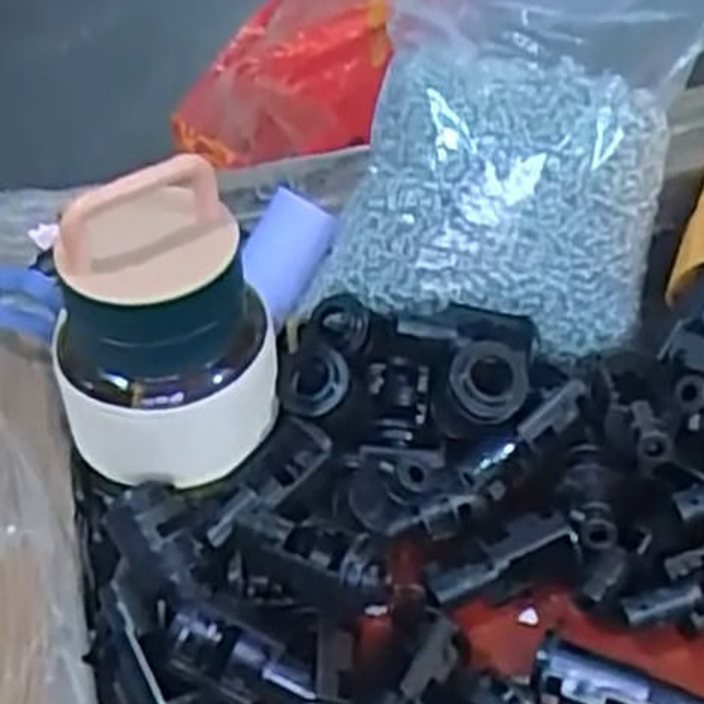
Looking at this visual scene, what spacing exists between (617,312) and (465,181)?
0.274 feet

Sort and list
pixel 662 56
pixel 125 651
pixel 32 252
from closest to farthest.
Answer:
pixel 125 651
pixel 662 56
pixel 32 252

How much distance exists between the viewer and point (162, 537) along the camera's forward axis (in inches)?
14.20

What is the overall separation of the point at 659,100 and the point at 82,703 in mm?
307

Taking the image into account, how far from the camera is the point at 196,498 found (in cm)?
39.0

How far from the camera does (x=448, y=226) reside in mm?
409

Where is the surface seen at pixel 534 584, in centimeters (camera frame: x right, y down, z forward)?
(6.3, 7.9, 38.2)

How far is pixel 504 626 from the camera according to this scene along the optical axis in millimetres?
376

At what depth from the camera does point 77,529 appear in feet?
1.279

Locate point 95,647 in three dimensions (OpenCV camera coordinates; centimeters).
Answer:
(-8.2, 9.4, 35.2)

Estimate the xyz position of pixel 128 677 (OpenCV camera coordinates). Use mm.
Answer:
(-68, 99, 337)

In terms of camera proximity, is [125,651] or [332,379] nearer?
[125,651]

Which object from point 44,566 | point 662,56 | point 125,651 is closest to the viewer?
point 125,651

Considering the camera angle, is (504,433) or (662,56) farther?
(662,56)

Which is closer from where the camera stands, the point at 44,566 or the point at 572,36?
the point at 44,566

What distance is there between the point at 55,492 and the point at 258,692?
111 millimetres

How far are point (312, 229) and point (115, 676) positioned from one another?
0.639ft

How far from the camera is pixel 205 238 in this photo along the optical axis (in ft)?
1.158

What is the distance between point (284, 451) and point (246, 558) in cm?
4.4

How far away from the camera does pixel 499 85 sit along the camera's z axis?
0.418 m

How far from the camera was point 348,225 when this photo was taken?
0.435 m

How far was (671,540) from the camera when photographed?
368 mm

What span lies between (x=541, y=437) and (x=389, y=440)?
55mm
